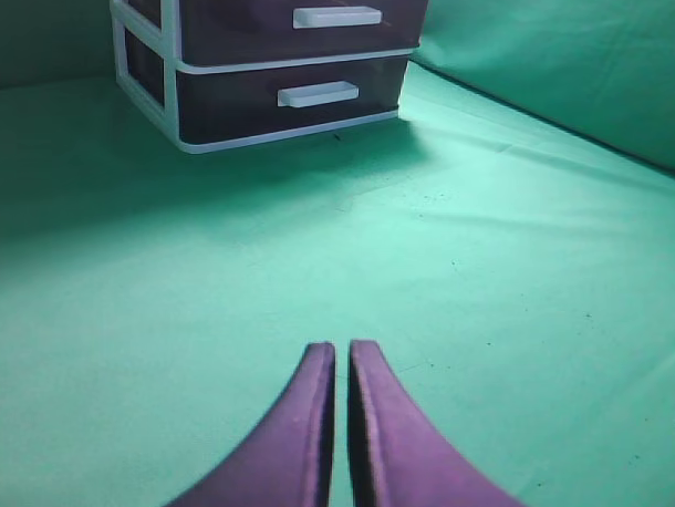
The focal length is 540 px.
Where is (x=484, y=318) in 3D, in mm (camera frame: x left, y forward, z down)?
(-125, 466, 55)

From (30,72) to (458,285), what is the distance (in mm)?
588

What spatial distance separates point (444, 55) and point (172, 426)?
32.13 inches

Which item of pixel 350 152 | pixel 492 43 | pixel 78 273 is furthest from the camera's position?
pixel 492 43

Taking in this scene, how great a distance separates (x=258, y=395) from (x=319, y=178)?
0.305 metres

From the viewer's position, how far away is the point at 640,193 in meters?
0.696

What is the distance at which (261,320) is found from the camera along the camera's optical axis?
427 millimetres

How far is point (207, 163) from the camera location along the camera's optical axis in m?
0.608

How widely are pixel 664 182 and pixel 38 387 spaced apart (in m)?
0.756

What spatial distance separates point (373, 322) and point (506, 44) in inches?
24.06

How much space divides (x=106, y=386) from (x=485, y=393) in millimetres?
262

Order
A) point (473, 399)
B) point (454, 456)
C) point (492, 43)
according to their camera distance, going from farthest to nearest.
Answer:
point (492, 43), point (473, 399), point (454, 456)

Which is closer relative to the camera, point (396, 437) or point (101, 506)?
point (396, 437)

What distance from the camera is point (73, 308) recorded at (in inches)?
16.09

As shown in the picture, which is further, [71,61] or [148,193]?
[71,61]

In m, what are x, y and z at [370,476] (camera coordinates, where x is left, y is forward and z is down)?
(-0.004, 0.073, 0.029)

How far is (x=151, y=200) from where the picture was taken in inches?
21.02

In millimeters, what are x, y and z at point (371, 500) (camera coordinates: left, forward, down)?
(-4, 69, 31)

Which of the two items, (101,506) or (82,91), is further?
(82,91)

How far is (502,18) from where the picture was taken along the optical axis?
84.5 cm

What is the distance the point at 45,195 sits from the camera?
0.513 metres

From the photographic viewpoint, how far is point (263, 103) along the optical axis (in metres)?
0.640

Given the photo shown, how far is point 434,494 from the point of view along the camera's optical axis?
67 mm
